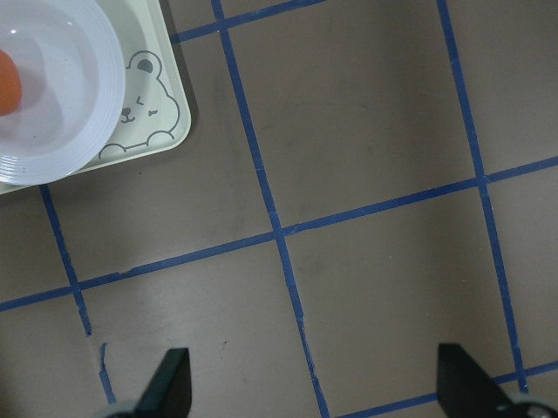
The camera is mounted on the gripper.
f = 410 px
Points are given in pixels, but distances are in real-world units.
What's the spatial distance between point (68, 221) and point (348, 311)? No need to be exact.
336mm
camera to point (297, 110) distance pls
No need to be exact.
448mm
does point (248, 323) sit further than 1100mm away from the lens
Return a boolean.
False
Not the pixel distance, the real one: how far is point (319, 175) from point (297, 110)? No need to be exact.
76mm
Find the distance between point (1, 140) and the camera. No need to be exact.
450mm
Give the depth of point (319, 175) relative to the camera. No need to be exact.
455mm
